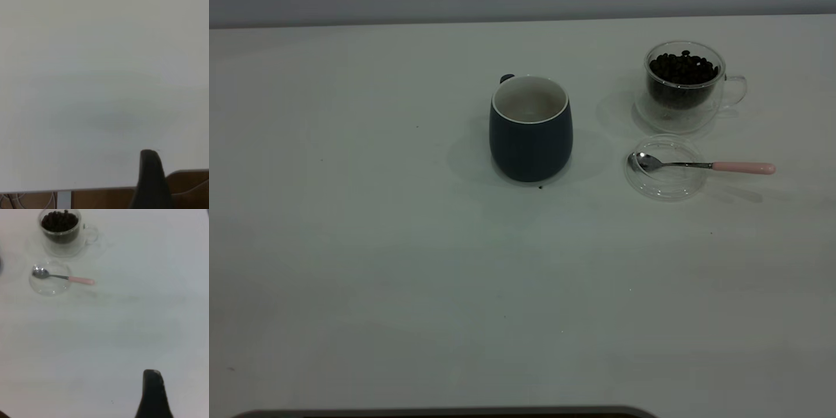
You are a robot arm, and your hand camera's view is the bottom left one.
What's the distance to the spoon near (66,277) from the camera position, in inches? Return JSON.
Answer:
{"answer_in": 22.1}
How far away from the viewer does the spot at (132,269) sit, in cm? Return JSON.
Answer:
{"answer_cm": 57.2}
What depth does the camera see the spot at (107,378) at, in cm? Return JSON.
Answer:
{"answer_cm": 45.7}
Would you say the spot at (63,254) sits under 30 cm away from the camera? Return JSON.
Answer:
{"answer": false}
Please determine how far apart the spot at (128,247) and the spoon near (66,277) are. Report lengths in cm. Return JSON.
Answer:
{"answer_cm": 16.1}
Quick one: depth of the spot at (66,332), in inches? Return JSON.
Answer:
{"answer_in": 19.7}
